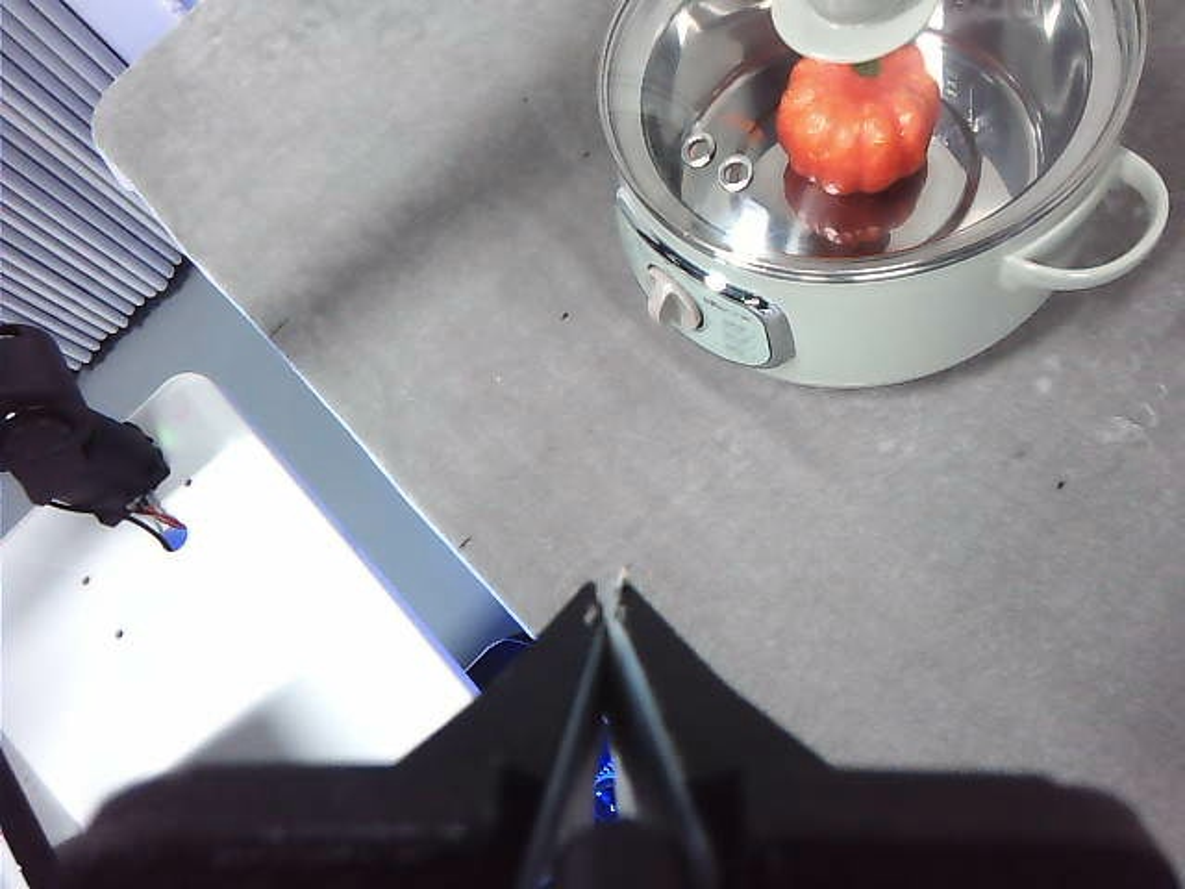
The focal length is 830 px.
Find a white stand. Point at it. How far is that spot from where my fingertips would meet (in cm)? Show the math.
Where the fingertips would meet: at (606, 602), depth ≈ 13.4 cm
White stand: at (243, 632), depth ≈ 51.8 cm
Ahead = object depth - fingertip depth = 51.8 - 13.4 = 38.4 cm
Right of the fingertips ≈ -22.4 cm
Down from the fingertips ≈ 9.2 cm
Distance = √(ahead² + right² + down²) = √(38.4² + (-22.4)² + 9.2²) = 45.4 cm
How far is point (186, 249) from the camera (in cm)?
64.0
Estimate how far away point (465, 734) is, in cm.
8.4
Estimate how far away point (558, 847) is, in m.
0.077
